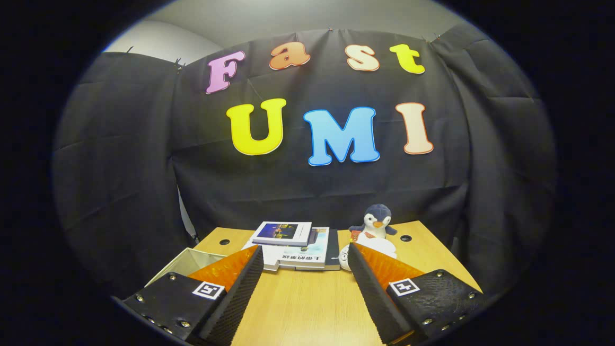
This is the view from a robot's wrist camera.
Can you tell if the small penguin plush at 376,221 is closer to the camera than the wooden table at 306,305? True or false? False.
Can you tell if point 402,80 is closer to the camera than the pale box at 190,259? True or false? False.
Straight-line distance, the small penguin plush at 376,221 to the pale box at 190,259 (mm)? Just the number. 660
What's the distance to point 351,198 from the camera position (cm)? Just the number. 86.4
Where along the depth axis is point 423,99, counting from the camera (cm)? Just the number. 70.7
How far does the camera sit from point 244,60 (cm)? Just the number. 81.1
